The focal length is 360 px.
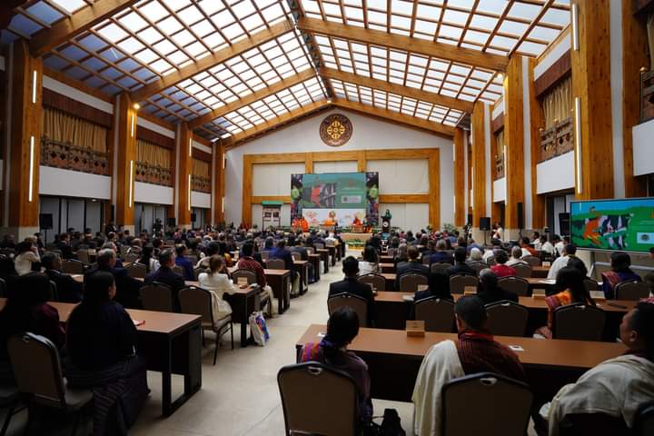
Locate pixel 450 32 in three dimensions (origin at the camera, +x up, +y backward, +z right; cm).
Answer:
(545, -1054, 364)

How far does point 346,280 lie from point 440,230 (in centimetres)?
1763

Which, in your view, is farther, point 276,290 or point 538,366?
point 276,290

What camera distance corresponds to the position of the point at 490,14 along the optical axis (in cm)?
910

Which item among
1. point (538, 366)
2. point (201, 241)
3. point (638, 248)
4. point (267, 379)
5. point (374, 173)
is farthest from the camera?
point (374, 173)

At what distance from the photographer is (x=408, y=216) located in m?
20.9

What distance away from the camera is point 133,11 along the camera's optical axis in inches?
394

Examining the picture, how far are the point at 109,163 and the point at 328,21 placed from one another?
32.0 ft

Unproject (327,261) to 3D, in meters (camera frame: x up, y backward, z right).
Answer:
(-1.22, -10.16, 0.01)

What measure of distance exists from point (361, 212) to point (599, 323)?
58.3 ft

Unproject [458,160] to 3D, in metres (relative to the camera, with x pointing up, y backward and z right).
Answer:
(3.07, -19.12, 6.99)

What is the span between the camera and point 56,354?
1958 mm

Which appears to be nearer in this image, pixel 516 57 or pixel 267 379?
pixel 267 379

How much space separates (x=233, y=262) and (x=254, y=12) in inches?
364

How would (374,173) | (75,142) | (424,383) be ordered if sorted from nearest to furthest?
(424,383) → (75,142) → (374,173)

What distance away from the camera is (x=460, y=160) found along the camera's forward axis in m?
19.1

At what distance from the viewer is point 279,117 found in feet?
70.2

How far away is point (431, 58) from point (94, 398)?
514 inches

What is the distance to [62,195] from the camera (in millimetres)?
11797

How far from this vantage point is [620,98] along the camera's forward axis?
6.38m

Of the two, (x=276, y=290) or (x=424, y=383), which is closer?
(x=424, y=383)

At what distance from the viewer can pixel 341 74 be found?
16484 mm

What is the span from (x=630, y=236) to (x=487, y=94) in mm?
9758
